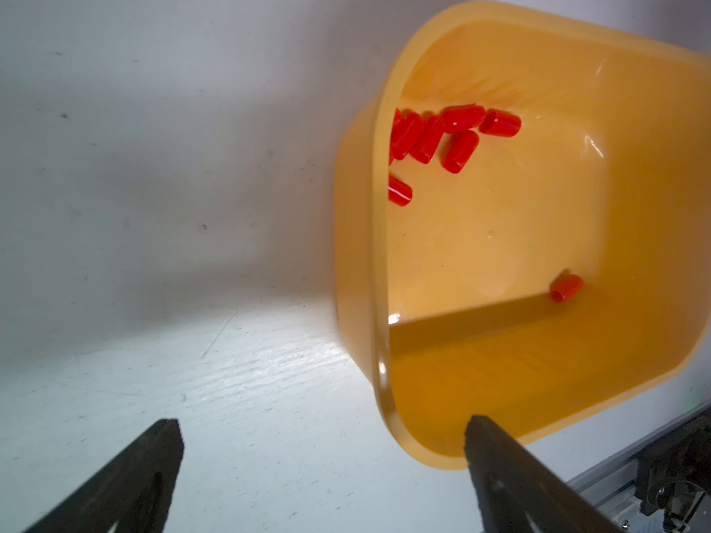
> Is the fingertip distance to the shallow yellow-orange plastic tray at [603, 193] shorter than 0.17 m? Format: JSON
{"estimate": false}
